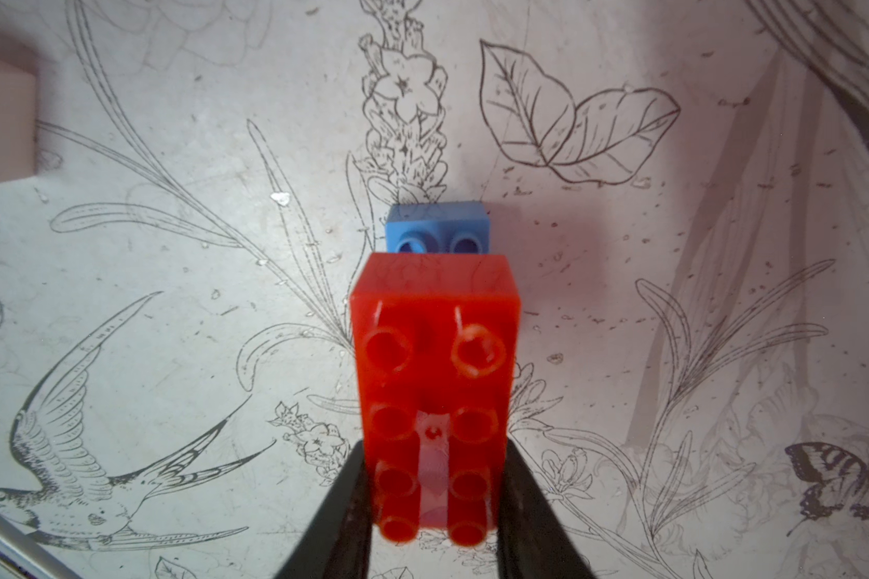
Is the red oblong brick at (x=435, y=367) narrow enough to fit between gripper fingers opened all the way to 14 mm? No.
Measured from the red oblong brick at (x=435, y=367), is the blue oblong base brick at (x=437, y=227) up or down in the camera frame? up
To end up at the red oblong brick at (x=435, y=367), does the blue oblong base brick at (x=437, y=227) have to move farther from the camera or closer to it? closer
